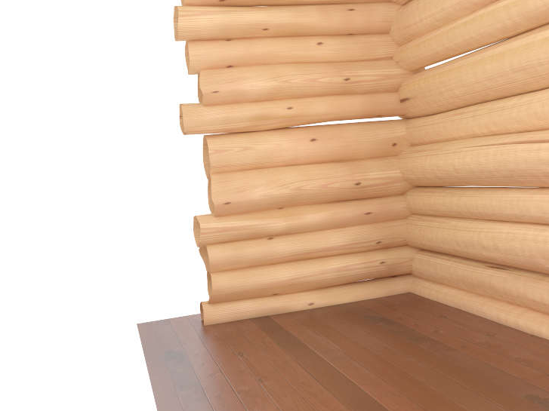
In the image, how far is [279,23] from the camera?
6962 millimetres

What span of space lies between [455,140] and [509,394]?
2993 millimetres

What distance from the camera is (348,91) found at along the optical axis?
731cm

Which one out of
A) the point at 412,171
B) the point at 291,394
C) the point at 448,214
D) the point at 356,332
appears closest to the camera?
the point at 291,394

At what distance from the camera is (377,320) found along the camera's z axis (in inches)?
251

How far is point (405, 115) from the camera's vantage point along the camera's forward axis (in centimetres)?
759

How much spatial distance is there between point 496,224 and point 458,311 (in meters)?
1.01

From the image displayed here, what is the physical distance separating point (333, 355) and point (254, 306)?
1853mm

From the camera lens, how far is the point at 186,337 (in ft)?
21.7

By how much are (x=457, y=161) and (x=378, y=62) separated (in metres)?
1.85

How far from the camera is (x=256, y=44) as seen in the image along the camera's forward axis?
23.0 ft

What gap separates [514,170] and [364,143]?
7.61 ft

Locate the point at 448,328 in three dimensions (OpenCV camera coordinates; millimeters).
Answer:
(1522, 1075, 5806)

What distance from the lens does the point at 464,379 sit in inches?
176

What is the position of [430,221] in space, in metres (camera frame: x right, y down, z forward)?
(1.66, 0.17, 7.02)

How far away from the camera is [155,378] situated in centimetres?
535

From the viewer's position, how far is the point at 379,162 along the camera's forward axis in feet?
24.4

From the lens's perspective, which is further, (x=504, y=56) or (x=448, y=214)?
(x=448, y=214)

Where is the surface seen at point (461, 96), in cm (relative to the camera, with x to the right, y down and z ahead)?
(177, -103, 623)

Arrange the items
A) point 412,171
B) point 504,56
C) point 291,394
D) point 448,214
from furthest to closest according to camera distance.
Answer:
point 412,171 > point 448,214 > point 504,56 > point 291,394

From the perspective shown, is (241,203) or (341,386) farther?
(241,203)

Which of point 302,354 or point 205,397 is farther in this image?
point 302,354

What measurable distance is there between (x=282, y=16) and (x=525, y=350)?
4.08 meters
